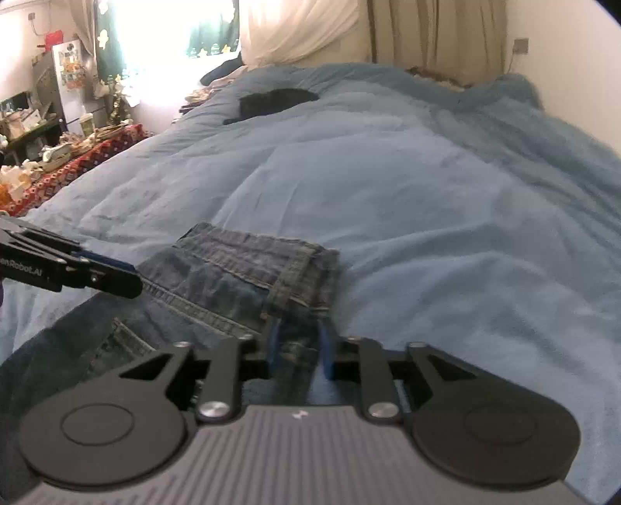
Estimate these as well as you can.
**Give an estimate of the distance between the surface at column 288, row 210 and the surface at column 463, row 322. [centimetres] Round it.**
Approximately 19 cm.

**As seen in the photo, which lies farther from the camera: the surface at column 115, row 409 or the surface at column 206, row 81?**
the surface at column 206, row 81

**Guess how far the surface at column 288, row 210 is from the lens. [centimetres] Round it.**
It's about 28 cm away.

**Not the pixel distance, the real one: how far is the surface at column 204, row 356 from the surface at column 115, row 409 (centimetres)? Round it.**
That's roughly 4 cm.

**Estimate, in the real 3D scene, the distance from the surface at column 206, row 81 to the surface at column 510, row 70. [centimetres] Round it.**
Roughly 198 cm.

**Camera distance of the surface at column 463, row 322 (centimetres)? Round it.**
Depth: 14 cm.

